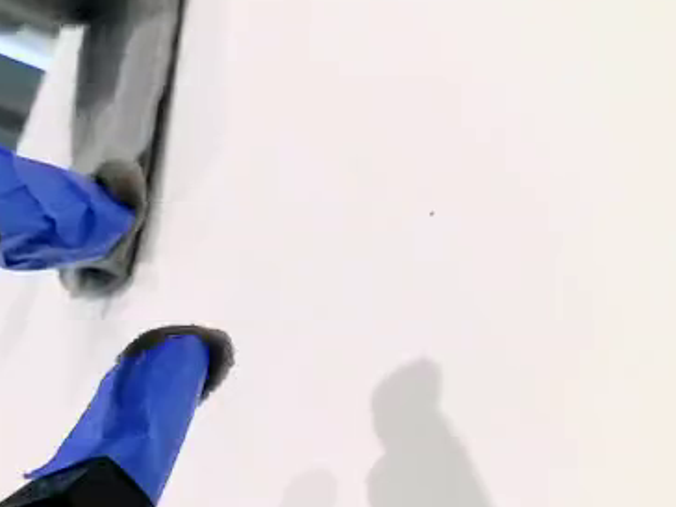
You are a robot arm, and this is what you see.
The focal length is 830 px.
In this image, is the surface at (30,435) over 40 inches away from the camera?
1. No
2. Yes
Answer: 1
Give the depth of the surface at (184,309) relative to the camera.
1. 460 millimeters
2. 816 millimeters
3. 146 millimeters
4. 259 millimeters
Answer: 4
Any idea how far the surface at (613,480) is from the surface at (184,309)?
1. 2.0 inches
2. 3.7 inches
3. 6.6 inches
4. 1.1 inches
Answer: 3
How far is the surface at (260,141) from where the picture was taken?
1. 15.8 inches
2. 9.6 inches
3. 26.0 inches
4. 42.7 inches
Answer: 2
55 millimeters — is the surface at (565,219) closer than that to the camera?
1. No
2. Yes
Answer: 1
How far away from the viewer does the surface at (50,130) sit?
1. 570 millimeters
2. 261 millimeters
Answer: 1
